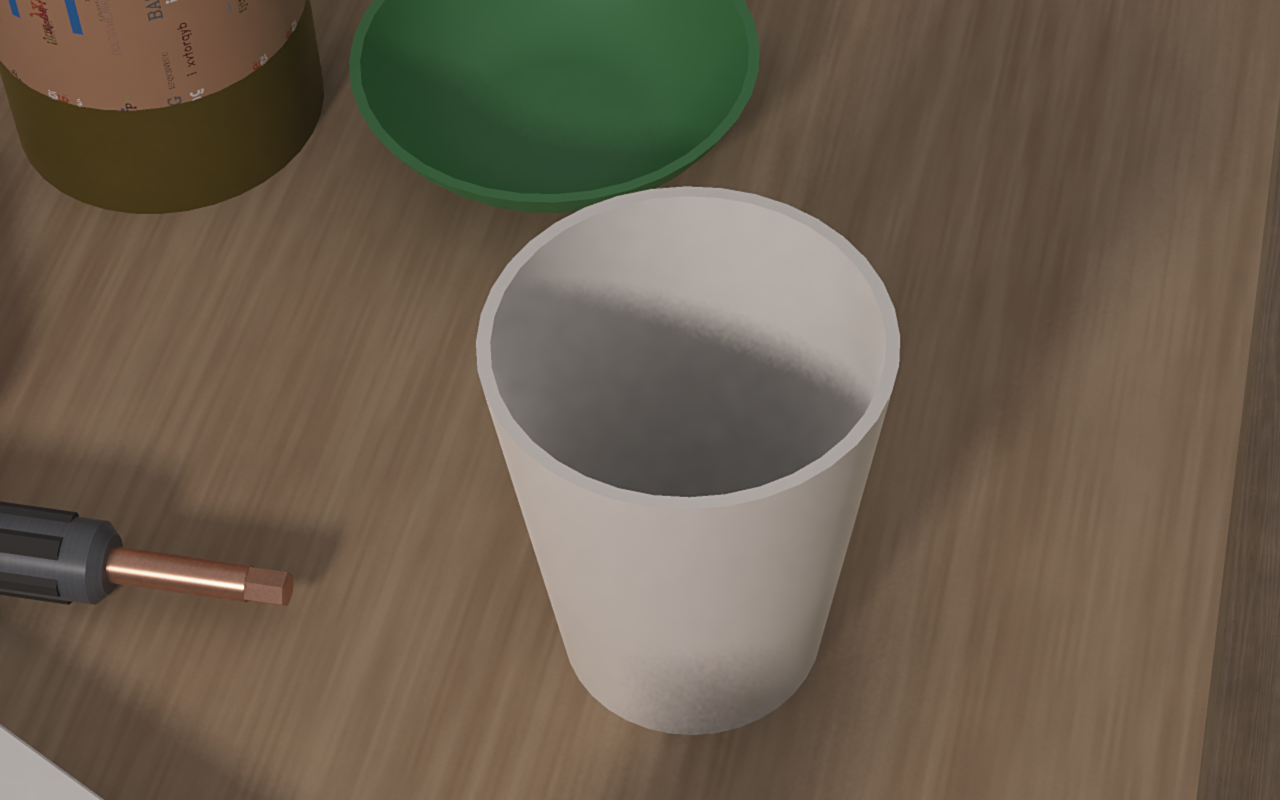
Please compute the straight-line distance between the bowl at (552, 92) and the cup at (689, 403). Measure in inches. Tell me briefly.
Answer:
Roughly 6.2 inches in a straight line.
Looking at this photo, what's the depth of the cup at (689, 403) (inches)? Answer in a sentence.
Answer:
It's roughly 24.1 inches from the lens.
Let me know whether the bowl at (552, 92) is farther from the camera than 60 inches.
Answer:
No.
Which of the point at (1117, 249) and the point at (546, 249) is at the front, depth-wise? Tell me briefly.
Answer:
The point at (546, 249), I think.
